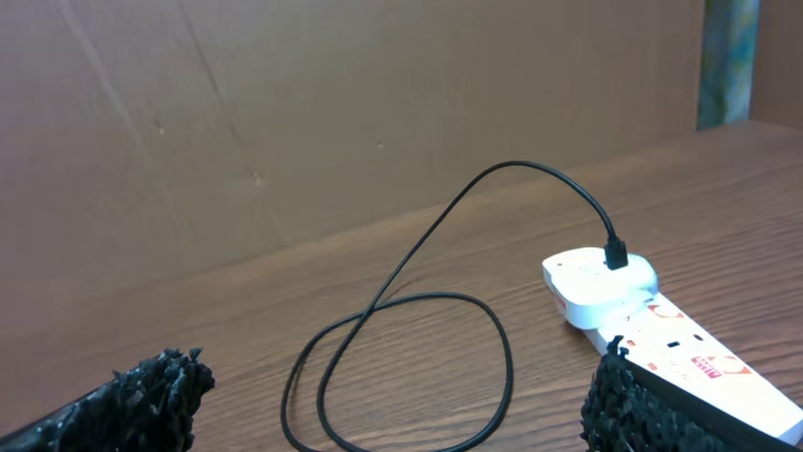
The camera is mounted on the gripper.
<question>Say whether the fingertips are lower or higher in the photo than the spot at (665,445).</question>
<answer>higher</answer>
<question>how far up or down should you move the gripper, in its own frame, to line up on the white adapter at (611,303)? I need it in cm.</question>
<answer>down 9.8</answer>
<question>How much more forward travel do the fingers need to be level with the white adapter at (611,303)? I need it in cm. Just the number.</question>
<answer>16.6</answer>
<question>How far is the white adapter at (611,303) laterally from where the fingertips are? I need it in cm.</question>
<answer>right 15.0</answer>
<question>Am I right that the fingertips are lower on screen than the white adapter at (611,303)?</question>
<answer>yes</answer>
